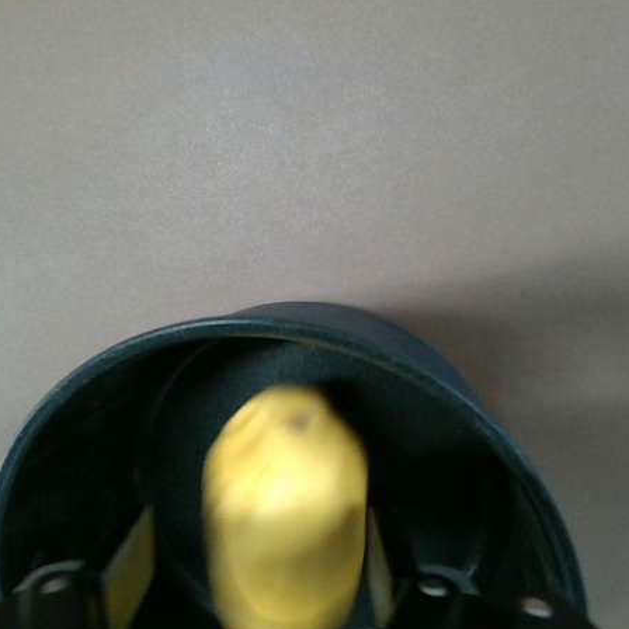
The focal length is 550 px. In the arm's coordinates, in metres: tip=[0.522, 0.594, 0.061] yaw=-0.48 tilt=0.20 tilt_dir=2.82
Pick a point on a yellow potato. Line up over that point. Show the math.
Yellow potato: pixel (284, 535)
Going straight down, the gripper lands at: (264, 532)
Error right in the picture: about 0.008 m
Error up in the picture: about 0.003 m
Picture right, in the arm's axes = (cos(yaw), sin(yaw)) = (cos(-0.48), sin(-0.48)) = (0.887, -0.462)
Picture up, in the arm's axes = (-sin(yaw), cos(yaw)) = (0.462, 0.887)
Move = error right * picture right + error up * picture up = 0.008 * (0.887, -0.462) + 0.003 * (0.462, 0.887) = (0.008, -0.001) m
Goal = tip + move = (0.522, 0.594) + (0.008, -0.001) = (0.530, 0.593) m
Length of the move = sqrt(0.008^2 + (-0.001)^2) = 0.008 m
Lined up to begin with (within 0.02 m)? 0.008 < 0.02, so yes
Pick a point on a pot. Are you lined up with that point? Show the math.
Pot: pixel (270, 329)
Going straight down, the gripper lands at: (264, 532)
Error right in the picture: about 0.011 m
Error up in the picture: about 0.066 m
Picture right, in the arm's axes = (cos(yaw), sin(yaw)) = (cos(-0.48), sin(-0.48)) = (0.887, -0.462)
Picture up, in the arm's axes = (-sin(yaw), cos(yaw)) = (0.462, 0.887)
Move = error right * picture right + error up * picture up = 0.011 * (0.887, -0.462) + 0.066 * (0.462, 0.887) = (0.040, 0.053) m
Goal = tip + move = (0.522, 0.594) + (0.040, 0.053) = (0.562, 0.647) m
Length of the move = sqrt(0.040^2 + 0.053^2) = 0.066 m
Lined up (within 0.02 m)? 0.066 >= 0.02, so no
